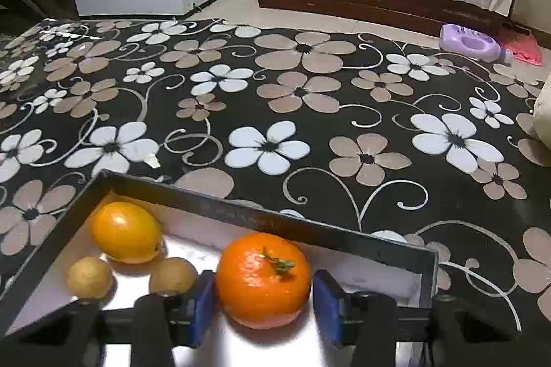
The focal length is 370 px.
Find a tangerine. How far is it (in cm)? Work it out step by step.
Position in the image: (126, 231)
Endpoints: (126, 201), (126, 263)
Size in the image = 263 − 201 = 62 px
Actual size ≈ 3.2 cm
Distance = focal length × actual size ÷ size in the image = 370 × 3.2 ÷ 62 = 19.1 cm
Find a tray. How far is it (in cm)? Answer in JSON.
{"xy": [200, 224], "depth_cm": 18.6}
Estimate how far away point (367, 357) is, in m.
0.064
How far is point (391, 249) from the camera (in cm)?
14.6
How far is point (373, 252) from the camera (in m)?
0.151
